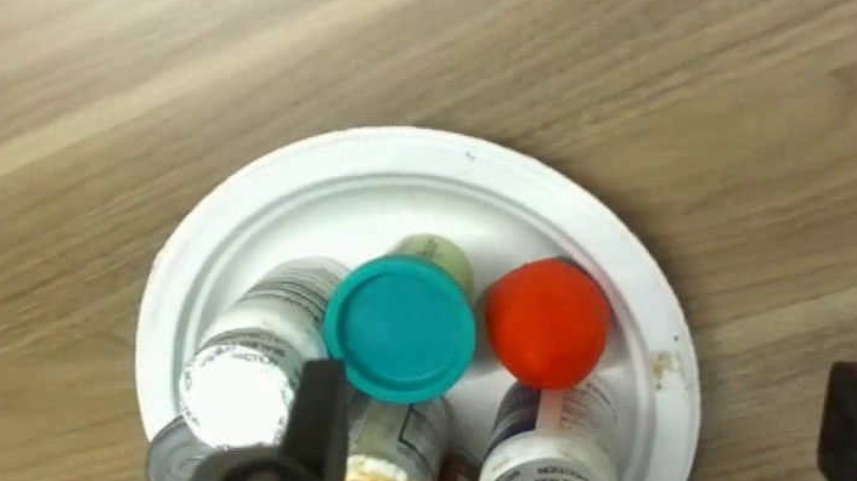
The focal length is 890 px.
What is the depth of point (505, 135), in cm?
32.4
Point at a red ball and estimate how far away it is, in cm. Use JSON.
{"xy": [547, 307], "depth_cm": 30.6}
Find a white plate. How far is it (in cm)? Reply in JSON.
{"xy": [353, 188], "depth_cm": 32.8}
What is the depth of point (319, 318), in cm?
30.6
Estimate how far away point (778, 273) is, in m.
0.322
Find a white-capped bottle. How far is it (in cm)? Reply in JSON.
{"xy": [547, 471], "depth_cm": 27.9}
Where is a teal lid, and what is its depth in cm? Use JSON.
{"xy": [396, 320], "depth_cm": 29.6}
